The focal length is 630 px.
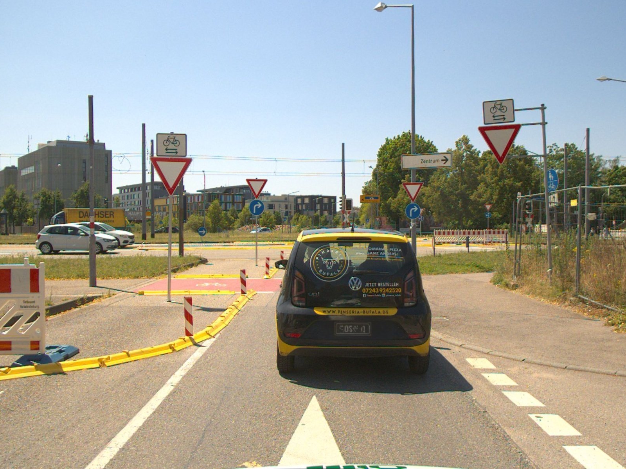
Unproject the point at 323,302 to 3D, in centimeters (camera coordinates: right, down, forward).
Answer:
(10, 64, 619)

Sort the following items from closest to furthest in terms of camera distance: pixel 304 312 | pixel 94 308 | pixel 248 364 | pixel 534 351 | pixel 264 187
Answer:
pixel 304 312 < pixel 248 364 < pixel 534 351 < pixel 94 308 < pixel 264 187

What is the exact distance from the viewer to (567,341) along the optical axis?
26.7 feet

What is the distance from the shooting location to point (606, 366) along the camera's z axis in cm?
688

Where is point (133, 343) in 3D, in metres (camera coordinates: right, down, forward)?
(-2.32, 1.35, 8.21)

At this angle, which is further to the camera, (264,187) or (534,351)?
(264,187)

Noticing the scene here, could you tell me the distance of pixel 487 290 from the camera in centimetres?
1355

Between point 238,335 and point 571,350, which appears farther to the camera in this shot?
point 238,335

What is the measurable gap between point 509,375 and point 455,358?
3.10 feet

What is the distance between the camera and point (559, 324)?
916 centimetres

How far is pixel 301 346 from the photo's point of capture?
20.0 ft

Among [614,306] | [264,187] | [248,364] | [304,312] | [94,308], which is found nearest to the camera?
[304,312]

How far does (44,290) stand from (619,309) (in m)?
7.23

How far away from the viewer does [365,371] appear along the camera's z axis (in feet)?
21.2

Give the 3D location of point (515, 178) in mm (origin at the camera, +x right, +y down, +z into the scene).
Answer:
(25066, -6573, 77728)

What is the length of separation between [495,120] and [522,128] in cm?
56

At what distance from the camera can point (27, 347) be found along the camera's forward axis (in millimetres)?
7373

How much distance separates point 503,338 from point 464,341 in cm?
59

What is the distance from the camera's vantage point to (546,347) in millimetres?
7909

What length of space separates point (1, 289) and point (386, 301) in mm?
4374

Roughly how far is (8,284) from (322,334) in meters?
3.67

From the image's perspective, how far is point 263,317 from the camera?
1076 centimetres
